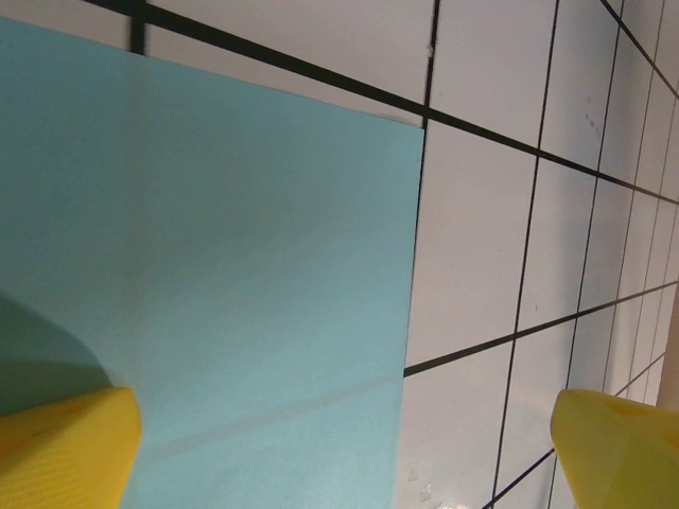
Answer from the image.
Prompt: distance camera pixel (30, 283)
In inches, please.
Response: It's about 3.1 inches away.

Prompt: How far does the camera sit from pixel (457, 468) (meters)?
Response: The camera is 0.208 meters from pixel (457, 468).

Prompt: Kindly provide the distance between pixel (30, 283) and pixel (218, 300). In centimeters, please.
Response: Approximately 4.0 centimeters.

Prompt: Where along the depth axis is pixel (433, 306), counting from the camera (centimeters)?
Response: I'd estimate 17.3 centimeters.

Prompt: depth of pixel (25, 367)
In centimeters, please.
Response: Maybe 8.1 centimeters.

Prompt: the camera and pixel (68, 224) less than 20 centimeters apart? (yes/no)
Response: yes

